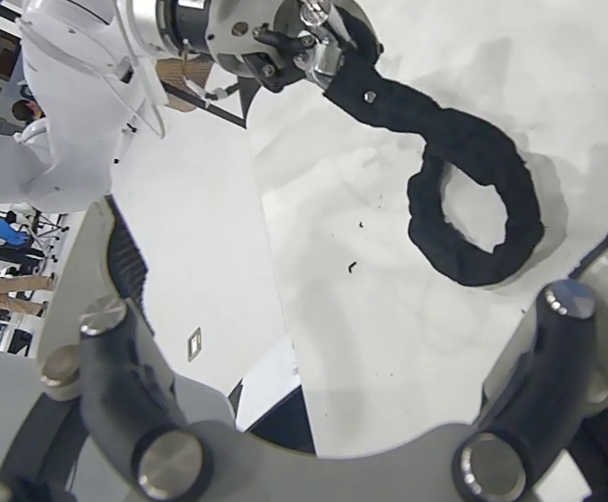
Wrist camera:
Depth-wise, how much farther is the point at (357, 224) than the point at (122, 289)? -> Roughly 329 millimetres.
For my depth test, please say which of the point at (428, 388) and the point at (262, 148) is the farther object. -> The point at (262, 148).
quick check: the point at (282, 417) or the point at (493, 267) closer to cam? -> The point at (493, 267).
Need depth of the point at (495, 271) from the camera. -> Roughly 276 millimetres.
